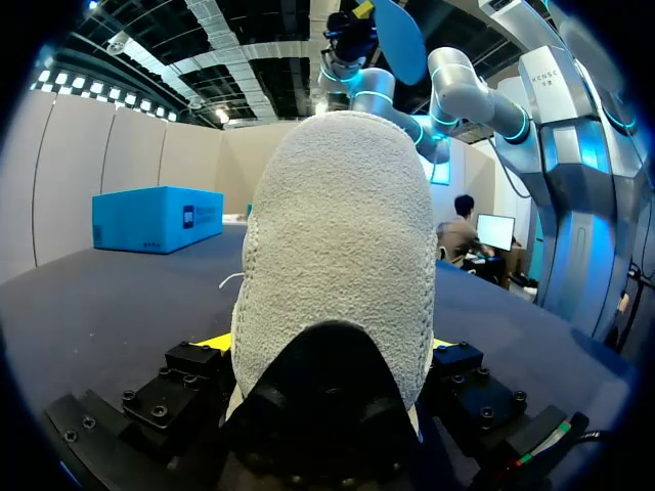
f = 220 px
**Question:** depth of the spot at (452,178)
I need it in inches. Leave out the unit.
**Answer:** 81.0

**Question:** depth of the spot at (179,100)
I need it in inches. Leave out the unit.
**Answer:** 163.6

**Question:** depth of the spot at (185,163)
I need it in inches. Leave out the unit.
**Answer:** 81.1

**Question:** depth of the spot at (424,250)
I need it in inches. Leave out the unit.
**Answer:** 2.8

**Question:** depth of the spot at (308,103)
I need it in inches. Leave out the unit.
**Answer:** 206.4

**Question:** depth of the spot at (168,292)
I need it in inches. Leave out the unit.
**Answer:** 8.1

